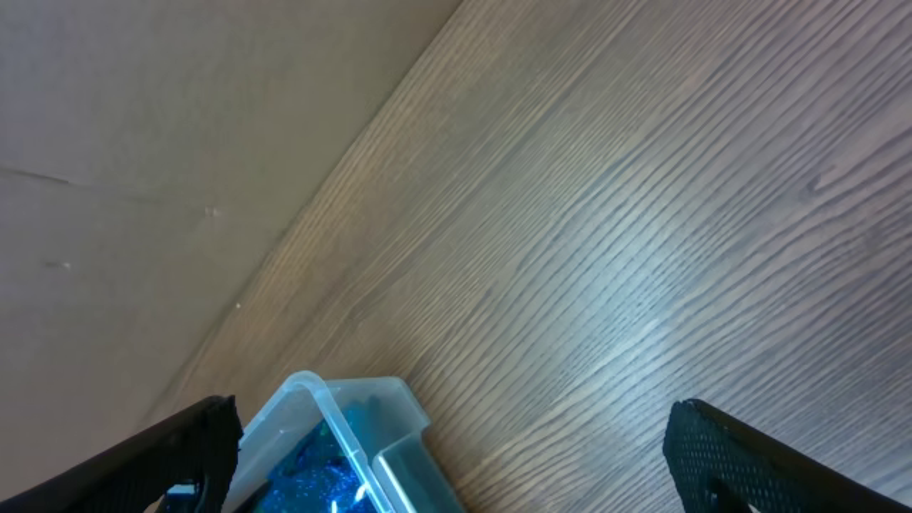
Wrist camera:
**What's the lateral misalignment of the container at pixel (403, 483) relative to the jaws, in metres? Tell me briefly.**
Maybe 0.041 metres left.

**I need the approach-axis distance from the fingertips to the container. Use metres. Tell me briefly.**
About 0.199 metres.

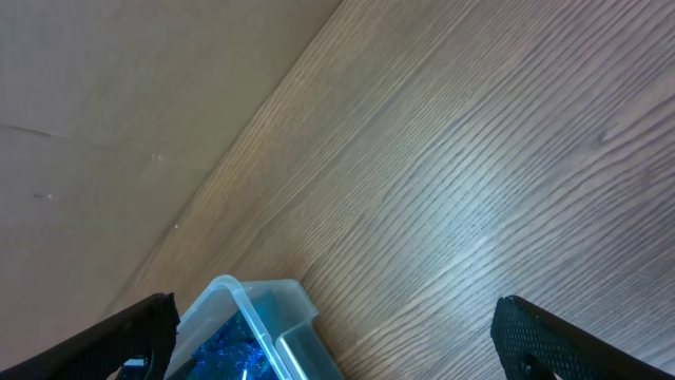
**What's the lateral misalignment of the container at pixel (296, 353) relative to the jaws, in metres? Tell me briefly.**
Maybe 0.045 metres left.

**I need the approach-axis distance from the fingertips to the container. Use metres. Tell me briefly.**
About 0.208 metres.

